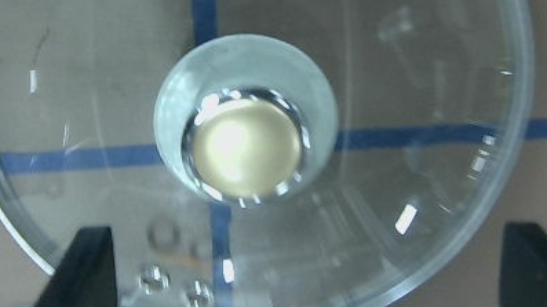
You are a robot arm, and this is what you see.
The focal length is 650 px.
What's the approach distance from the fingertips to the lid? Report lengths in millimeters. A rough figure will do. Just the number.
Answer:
83
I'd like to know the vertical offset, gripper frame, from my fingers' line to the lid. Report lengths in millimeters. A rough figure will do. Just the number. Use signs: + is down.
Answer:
-35
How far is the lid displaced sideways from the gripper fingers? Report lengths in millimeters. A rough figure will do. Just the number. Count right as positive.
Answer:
-19
